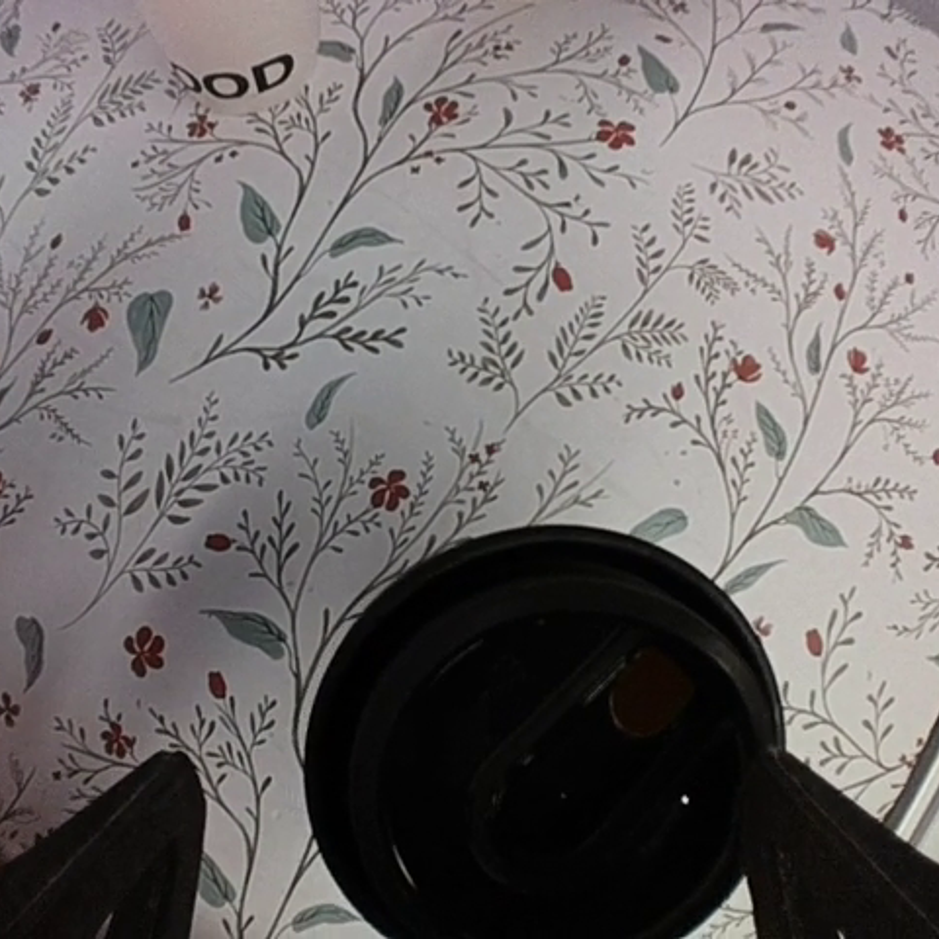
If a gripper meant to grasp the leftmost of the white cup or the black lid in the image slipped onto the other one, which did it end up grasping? the black lid
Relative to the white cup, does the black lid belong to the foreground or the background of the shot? the foreground
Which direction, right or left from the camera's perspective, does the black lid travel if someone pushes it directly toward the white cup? left
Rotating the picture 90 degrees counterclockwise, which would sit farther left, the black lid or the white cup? the white cup
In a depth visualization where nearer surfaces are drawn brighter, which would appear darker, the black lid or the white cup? the white cup
